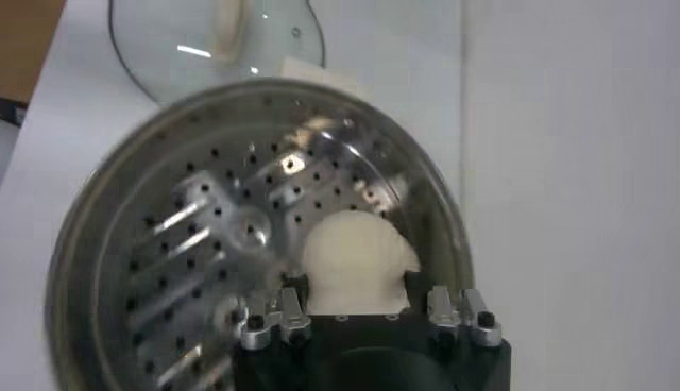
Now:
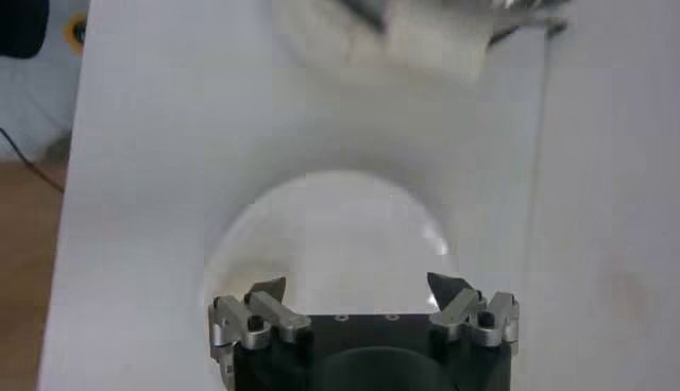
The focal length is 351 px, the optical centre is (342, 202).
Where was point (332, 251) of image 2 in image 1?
out of view
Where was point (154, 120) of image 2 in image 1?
out of view
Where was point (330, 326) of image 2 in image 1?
on the gripper
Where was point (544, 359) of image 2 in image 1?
out of view
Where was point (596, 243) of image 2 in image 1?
out of view
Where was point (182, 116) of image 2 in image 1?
out of view
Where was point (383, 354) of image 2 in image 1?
on the gripper
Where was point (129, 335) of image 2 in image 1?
out of view
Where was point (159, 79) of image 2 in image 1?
out of view
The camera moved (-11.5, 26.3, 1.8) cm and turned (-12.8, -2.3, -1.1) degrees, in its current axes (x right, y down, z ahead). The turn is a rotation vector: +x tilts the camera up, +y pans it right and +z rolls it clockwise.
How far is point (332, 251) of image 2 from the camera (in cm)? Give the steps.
Same point in image 1: out of view, so can't triangulate
Estimated depth ~ 42.8 cm
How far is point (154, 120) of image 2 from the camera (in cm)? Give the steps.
Same point in image 1: out of view, so can't triangulate
Estimated depth ~ 36.7 cm
